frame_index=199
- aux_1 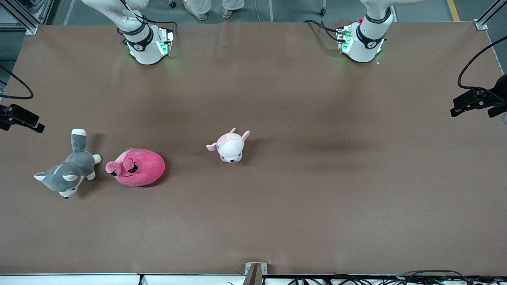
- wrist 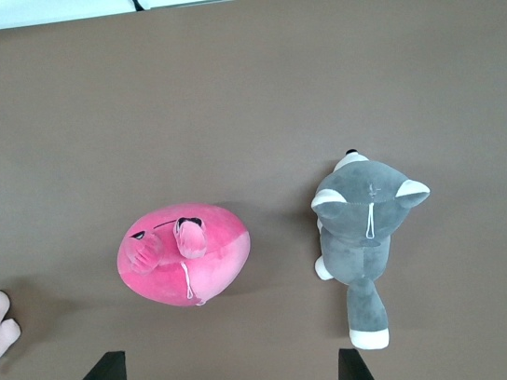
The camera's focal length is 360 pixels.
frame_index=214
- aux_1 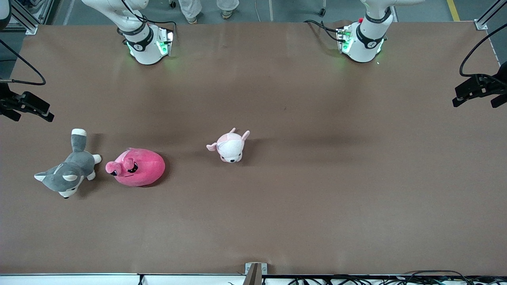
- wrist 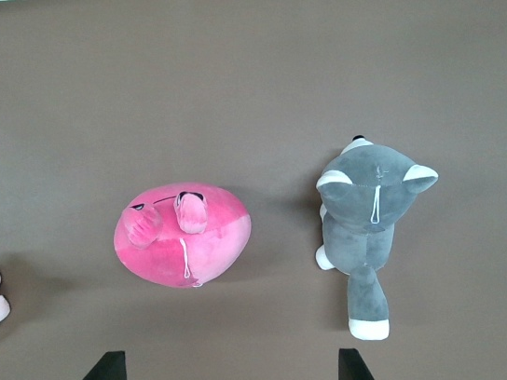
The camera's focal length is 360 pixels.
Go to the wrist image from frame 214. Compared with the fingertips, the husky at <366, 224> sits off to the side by 15.0 centimeters right.
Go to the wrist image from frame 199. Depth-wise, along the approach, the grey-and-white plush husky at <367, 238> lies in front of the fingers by 29.0 centimeters.
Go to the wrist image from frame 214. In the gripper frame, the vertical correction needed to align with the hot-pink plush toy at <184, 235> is 1.6 centimeters up.
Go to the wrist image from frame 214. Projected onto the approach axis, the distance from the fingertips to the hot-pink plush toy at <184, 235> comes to 27.2 centimeters.
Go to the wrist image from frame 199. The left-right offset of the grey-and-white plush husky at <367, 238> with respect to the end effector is 15.3 centimeters right.
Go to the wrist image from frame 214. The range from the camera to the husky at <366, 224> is 44.8 centimeters.
